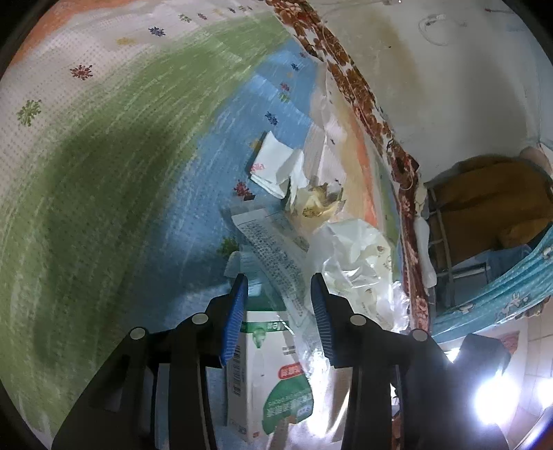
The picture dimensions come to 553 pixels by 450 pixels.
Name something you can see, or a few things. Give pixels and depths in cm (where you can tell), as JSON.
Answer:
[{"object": "green-and-white carton", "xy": [273, 374], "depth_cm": 11.4}, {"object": "folded white wrapper", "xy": [273, 166], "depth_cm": 19.9}, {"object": "yellowish scrap", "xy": [315, 204], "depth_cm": 21.8}, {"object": "leaflet", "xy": [273, 256]}]

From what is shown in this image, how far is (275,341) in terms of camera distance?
122mm

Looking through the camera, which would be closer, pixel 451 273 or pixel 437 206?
pixel 451 273

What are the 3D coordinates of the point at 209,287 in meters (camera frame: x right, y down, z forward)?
(-0.046, 0.039, 0.131)

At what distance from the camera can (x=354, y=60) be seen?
0.704 meters

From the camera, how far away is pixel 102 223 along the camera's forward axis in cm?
8.7

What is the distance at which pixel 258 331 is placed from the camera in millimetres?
117

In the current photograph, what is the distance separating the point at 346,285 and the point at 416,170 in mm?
1294

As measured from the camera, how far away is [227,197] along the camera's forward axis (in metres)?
0.161

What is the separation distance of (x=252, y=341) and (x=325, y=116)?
1.291 feet

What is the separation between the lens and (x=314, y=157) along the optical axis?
28.0 cm

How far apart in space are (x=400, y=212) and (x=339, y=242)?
82.7cm

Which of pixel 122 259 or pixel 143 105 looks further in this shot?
pixel 143 105

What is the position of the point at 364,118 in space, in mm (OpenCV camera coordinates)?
(341, -447, 731)

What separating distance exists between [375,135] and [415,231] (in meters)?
0.568

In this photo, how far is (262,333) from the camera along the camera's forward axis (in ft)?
0.387

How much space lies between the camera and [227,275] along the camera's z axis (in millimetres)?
142

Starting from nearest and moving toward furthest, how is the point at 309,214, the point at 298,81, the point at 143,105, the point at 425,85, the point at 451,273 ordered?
the point at 143,105, the point at 309,214, the point at 298,81, the point at 425,85, the point at 451,273
